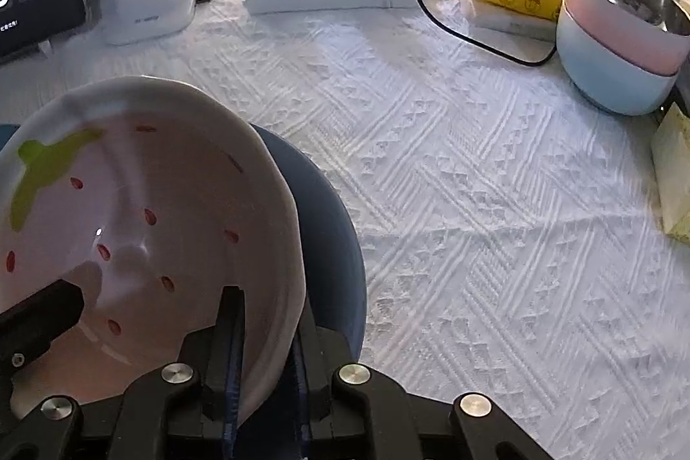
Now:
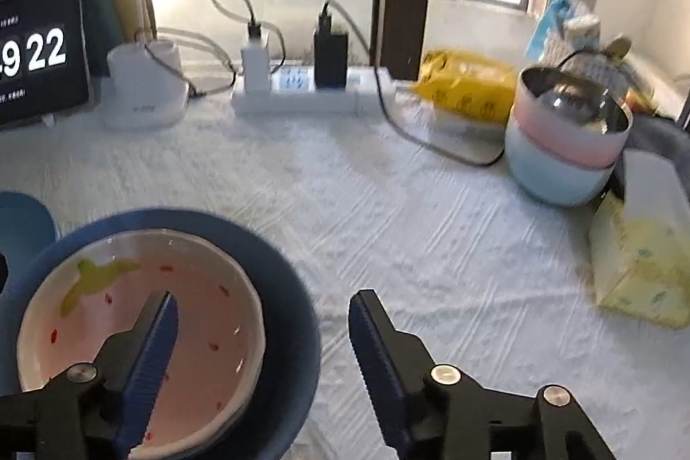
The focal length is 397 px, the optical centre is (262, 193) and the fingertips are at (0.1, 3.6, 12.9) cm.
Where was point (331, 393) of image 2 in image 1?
[375, 335]
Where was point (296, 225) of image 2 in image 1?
[325, 130]
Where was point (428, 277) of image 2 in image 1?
[483, 189]
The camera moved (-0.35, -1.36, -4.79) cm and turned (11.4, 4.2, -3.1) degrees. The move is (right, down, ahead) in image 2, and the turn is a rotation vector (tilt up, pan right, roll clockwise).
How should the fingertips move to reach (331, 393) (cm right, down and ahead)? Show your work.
In image 1: (375, 335)
Lens distortion: too large to triangulate
Depth by eye ≈ 21.2 cm
Right of the camera ≈ 4.1 cm
Down from the camera ≈ 11.9 cm
Offset = (right, down, depth) − fingertips = (4.1, 11.9, 21.2) − (0.1, 3.6, 12.9) = (4.0, 8.3, 8.3) cm
Would closing now pinch that exact spot? no
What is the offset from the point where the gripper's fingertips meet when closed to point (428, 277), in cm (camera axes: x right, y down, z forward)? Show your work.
In image 1: (483, 189)
Lens distortion: too large to triangulate
Depth by eye ≈ 26.6 cm
Right of the camera ≈ 12.0 cm
Down from the camera ≈ 6.1 cm
Offset = (right, down, depth) − fingertips = (12.0, 6.1, 26.6) − (0.1, 3.6, 12.9) = (11.9, 2.5, 13.7) cm
Would closing now pinch that exact spot? no
